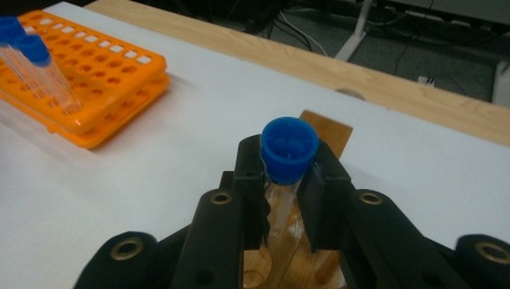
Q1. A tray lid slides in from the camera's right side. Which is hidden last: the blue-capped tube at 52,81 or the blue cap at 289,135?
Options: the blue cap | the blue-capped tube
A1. the blue-capped tube

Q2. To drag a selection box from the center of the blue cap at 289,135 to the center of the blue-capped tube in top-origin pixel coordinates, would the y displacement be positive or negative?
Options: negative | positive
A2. negative

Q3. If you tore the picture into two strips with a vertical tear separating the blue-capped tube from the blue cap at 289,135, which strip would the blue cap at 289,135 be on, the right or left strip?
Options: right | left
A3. right

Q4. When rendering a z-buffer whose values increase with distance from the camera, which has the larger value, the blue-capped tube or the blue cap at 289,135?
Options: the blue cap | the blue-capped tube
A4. the blue-capped tube

